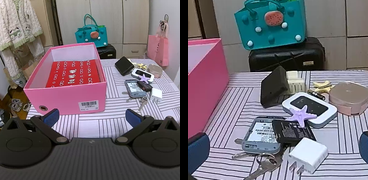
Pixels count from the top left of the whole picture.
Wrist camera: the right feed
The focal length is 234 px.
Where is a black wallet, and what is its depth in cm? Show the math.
Pixel: (274, 86)
Edges: (260, 101), (286, 75)
Size in the image = √((286 − 260)² + (101 − 75)²) = 37 px
Actual size ≈ 7.5 cm
Distance = focal length × actual size ÷ size in the image = 234 × 7.5 ÷ 37 = 47.4 cm
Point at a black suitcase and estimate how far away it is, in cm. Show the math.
Pixel: (287, 56)
Edges: (248, 56), (325, 53)
Size in the image = √((325 − 248)² + (56 − 53)²) = 77 px
Actual size ≈ 35.8 cm
Distance = focal length × actual size ÷ size in the image = 234 × 35.8 ÷ 77 = 108.8 cm
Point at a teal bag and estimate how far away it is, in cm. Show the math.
Pixel: (271, 25)
Edges: (234, 14), (303, 4)
Size in the image = √((303 − 234)² + (14 − 4)²) = 70 px
Actual size ≈ 32.2 cm
Distance = focal length × actual size ÷ size in the image = 234 × 32.2 ÷ 70 = 107.6 cm
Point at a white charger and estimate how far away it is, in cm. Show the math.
Pixel: (308, 154)
Edges: (295, 170), (317, 142)
Size in the image = √((317 − 295)² + (170 − 142)²) = 36 px
Actual size ≈ 5.0 cm
Distance = focal length × actual size ÷ size in the image = 234 × 5.0 ÷ 36 = 32.5 cm
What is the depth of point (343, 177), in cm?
28.6
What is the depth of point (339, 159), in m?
0.316
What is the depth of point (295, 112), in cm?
39.2
